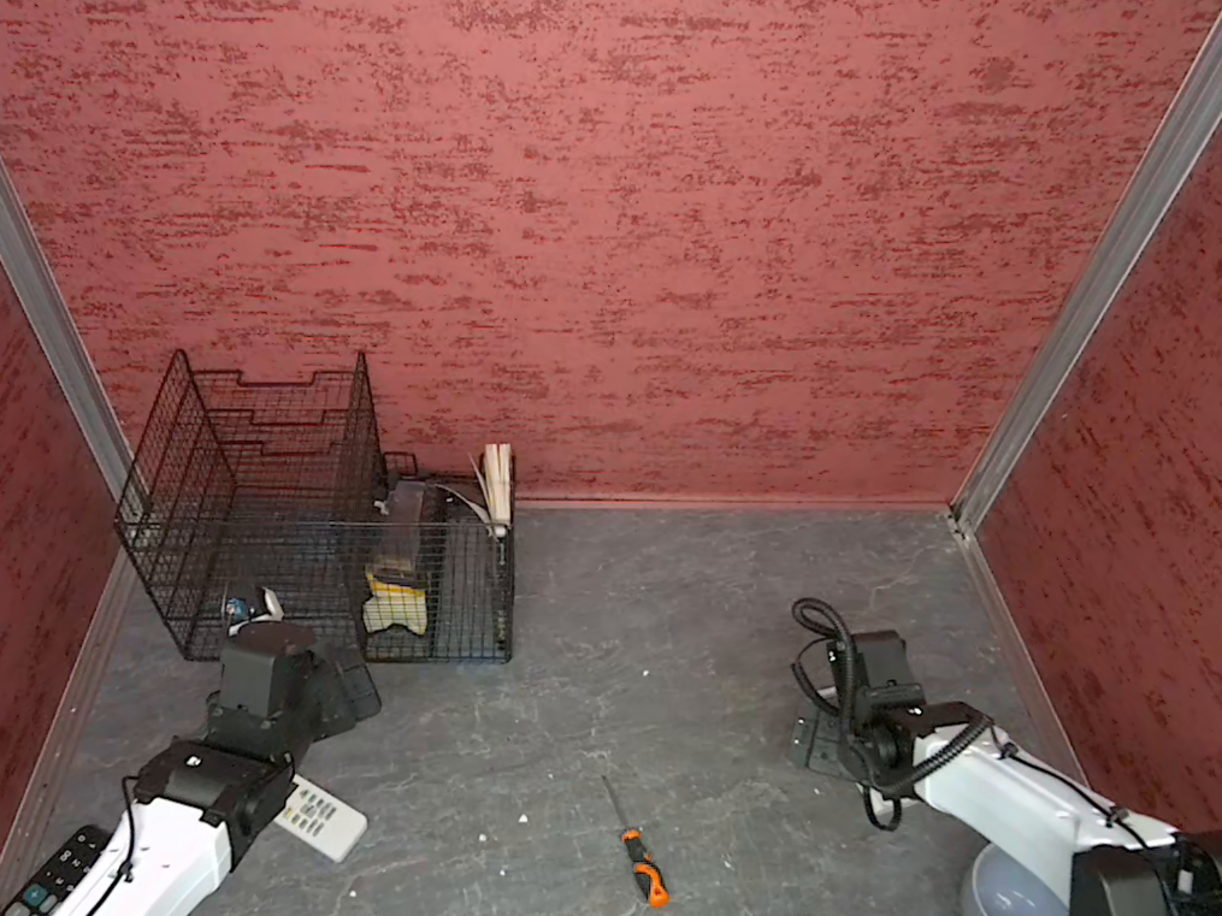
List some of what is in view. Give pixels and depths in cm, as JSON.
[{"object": "orange black screwdriver", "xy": [650, 881], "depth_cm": 86.9}, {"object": "wooden sticks in rack", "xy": [496, 468], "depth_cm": 98.9}]
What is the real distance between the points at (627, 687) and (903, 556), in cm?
45.4
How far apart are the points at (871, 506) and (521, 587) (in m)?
0.541
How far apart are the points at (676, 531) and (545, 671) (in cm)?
30.7
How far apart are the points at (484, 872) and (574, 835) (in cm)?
10.3
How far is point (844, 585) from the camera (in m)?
1.155
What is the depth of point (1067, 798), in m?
0.539
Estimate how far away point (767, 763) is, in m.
0.988
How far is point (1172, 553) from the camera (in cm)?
90.1
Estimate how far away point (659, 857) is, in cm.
91.2
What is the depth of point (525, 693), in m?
1.043
